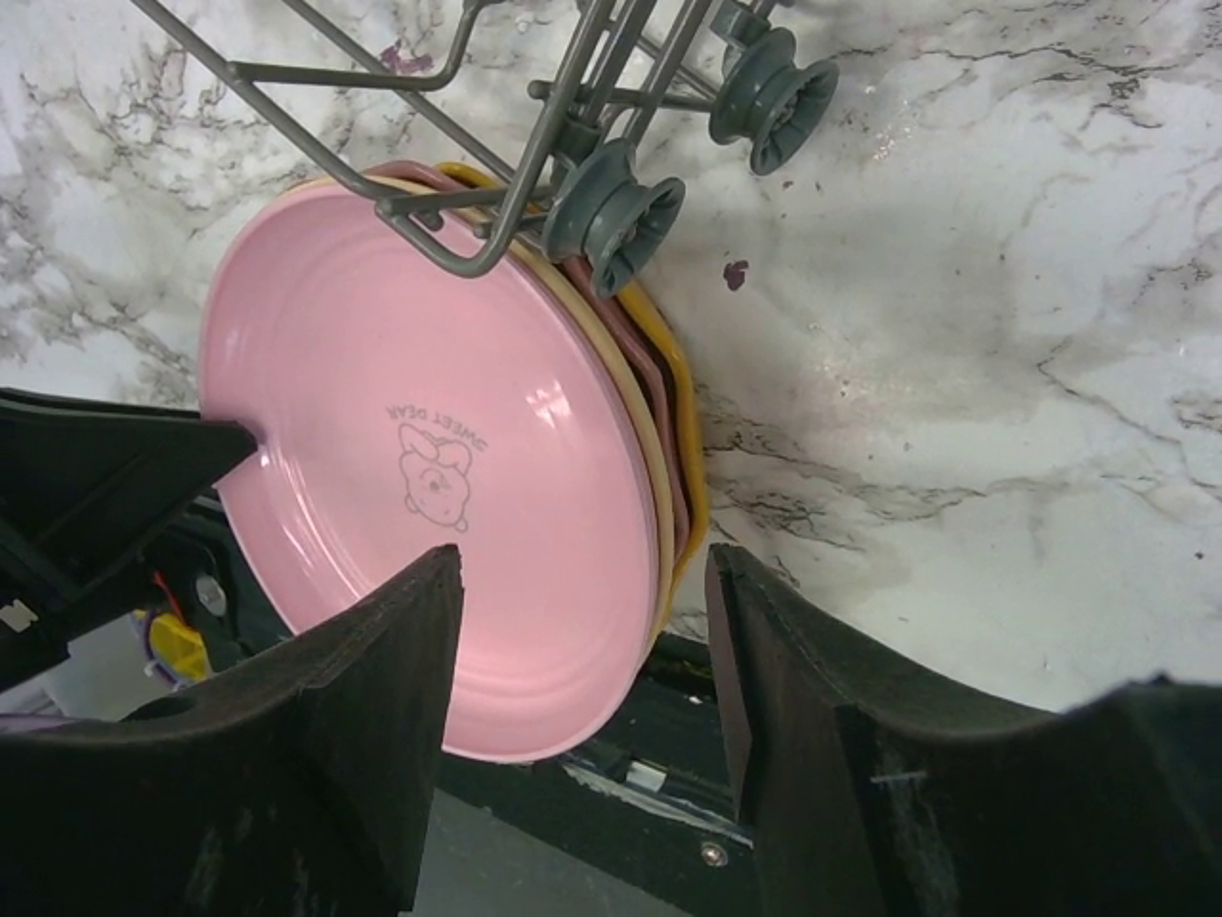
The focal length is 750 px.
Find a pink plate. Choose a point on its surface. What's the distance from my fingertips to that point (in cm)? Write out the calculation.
Where the fingertips would meet: pixel (587, 562), depth ≈ 14.9 cm
Pink plate: pixel (426, 409), depth ≈ 25.8 cm
Forward = object depth - fingertip depth = 25.8 - 14.9 = 10.9 cm
Right of the fingertips ≈ -6.0 cm
Down from the fingertips ≈ -3.8 cm
Distance = sqrt(forward^2 + right^2 + down^2) = sqrt(10.9^2 + (-6.0)^2 + (-3.8)^2) = 13.0 cm
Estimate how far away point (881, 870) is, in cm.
6.2
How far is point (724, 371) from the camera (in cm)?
24.5
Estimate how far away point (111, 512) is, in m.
0.261
